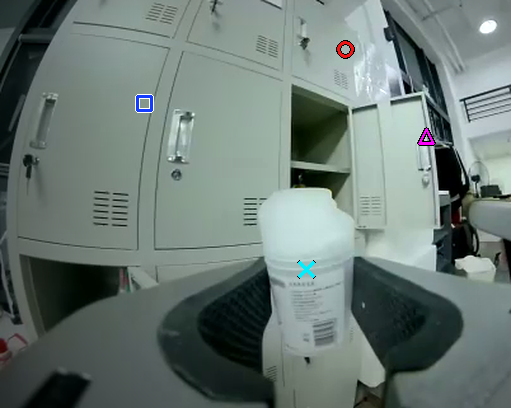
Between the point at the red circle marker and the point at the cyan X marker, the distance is 83.9 centimetres.
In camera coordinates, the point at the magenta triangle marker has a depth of 38.9 centimetres.
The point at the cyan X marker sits 7.4 centimetres from the camera.
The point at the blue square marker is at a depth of 34.2 centimetres.
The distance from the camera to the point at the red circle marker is 54.2 centimetres.
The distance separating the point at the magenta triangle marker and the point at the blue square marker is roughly 72.0 centimetres.
